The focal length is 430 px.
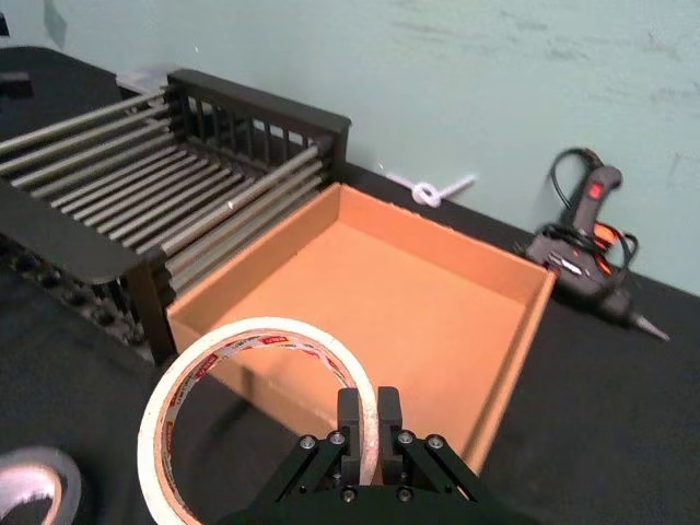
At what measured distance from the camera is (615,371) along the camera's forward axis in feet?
1.009

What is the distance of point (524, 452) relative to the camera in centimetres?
25.7

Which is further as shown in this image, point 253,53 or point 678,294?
point 253,53

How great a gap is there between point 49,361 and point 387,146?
362 millimetres

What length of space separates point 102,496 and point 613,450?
0.293 metres

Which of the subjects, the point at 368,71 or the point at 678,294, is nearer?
the point at 678,294

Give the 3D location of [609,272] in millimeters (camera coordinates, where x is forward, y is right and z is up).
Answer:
(342, 206, -3)

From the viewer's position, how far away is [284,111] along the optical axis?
39.4 cm

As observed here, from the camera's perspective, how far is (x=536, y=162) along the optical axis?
0.390m

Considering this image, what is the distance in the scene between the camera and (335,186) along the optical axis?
0.388 meters

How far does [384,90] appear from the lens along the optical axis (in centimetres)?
43.8

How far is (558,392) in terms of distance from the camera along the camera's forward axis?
0.291 m

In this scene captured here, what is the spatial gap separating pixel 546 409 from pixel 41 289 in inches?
14.66

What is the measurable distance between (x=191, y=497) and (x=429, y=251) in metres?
0.254

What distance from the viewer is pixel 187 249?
27.3 centimetres

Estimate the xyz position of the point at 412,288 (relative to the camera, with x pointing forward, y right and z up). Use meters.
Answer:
(0.354, 0.049, -0.016)

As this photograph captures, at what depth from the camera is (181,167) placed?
454mm

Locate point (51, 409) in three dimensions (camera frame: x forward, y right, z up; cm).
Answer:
(25.3, -17.8, -8.4)

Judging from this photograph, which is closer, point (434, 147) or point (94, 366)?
point (94, 366)

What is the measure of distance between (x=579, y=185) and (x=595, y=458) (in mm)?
231

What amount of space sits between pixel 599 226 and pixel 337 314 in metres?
0.226

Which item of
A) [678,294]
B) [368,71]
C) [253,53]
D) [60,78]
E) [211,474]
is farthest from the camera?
[60,78]

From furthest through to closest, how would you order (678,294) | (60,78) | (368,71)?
1. (60,78)
2. (368,71)
3. (678,294)
